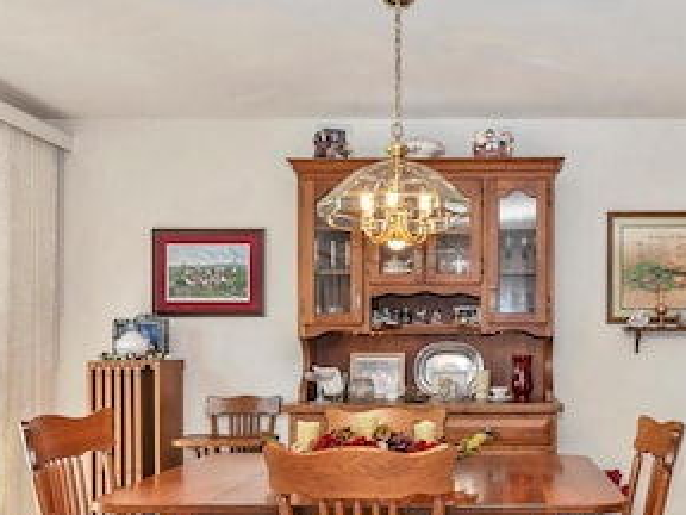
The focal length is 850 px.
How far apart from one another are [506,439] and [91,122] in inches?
117

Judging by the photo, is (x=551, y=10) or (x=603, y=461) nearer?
(x=551, y=10)

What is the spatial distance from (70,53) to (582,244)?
2746 millimetres

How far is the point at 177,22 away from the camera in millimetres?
3555

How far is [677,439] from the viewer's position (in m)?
2.61

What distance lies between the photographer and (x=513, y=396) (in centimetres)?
447

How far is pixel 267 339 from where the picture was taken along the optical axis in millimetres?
4924

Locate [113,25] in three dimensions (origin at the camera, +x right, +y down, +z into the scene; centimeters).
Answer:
(-90, -91, 362)

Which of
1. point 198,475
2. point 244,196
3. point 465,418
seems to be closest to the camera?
point 198,475

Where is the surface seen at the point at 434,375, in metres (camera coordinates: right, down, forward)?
(0.52, 0.66, 4.71)

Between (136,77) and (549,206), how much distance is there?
213 centimetres

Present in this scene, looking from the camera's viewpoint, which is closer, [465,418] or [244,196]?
[465,418]

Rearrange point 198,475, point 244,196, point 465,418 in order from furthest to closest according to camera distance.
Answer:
point 244,196 → point 465,418 → point 198,475

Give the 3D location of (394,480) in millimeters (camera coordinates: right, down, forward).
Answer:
(135, 577, 2169)

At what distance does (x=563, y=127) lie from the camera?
478 centimetres

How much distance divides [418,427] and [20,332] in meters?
2.55

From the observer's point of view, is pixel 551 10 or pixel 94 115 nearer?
pixel 551 10

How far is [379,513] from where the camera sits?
2273 millimetres

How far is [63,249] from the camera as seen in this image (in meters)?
5.13

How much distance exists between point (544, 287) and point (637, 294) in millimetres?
637

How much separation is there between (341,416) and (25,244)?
2.10 meters

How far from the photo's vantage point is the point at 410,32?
3.54m

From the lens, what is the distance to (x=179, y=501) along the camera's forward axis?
2.52 meters
